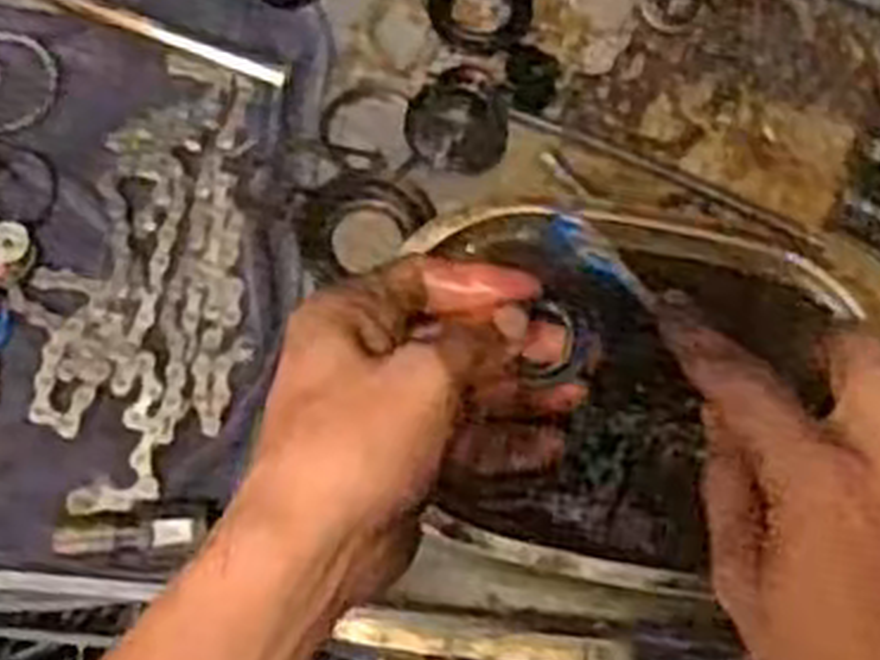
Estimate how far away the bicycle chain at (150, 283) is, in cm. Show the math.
Edges: (136, 120), (136, 506)
Actual span ≈ 16.5 cm
Apparent span = 506 - 120 = 386 px
Focal length ≈ 1420 px
Depth = focal length × actual span / apparent span = 1420 × 16.5 / 386 = 60.7 cm
